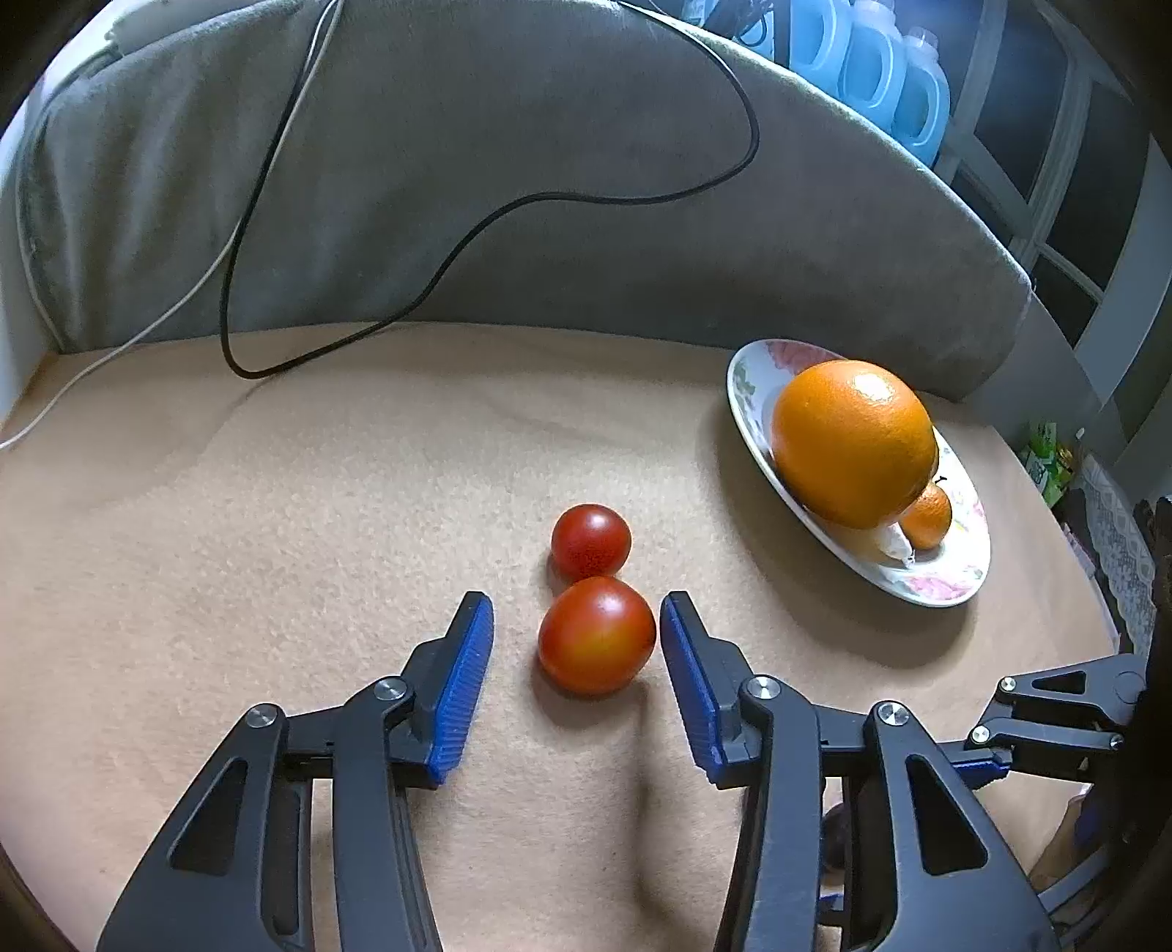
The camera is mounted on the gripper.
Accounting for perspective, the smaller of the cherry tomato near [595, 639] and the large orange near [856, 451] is the cherry tomato.
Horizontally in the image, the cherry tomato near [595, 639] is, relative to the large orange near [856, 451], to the left.
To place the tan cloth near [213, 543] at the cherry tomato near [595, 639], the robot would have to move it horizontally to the right in the image.
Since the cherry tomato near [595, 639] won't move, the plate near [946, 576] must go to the left in the image to meet it.
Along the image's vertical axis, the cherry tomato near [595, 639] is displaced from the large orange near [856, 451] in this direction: down.
